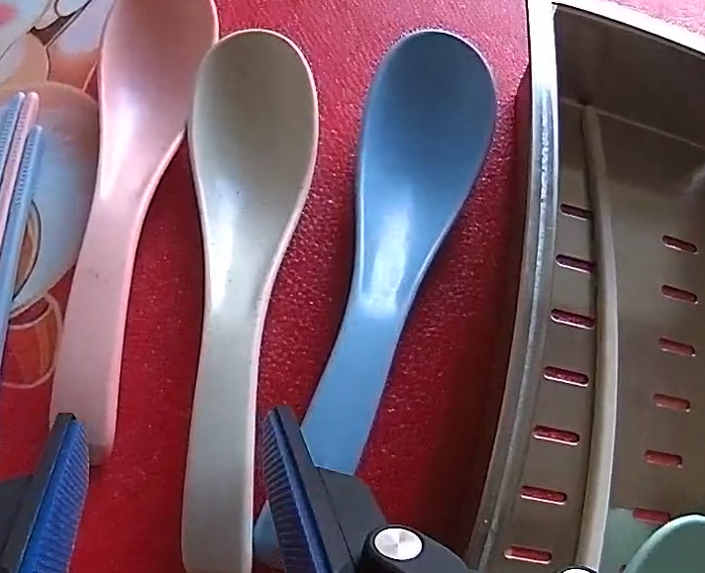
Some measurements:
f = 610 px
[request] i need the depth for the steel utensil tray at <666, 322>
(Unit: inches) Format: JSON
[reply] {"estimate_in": 6.6}
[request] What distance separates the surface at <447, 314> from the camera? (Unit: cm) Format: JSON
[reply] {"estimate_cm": 16.5}
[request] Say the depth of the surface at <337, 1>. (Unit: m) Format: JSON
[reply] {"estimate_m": 0.194}
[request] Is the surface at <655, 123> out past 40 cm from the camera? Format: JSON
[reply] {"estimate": false}
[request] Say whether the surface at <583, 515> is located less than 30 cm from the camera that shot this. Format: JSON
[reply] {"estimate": true}
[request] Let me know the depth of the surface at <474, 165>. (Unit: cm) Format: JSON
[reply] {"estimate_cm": 16.3}
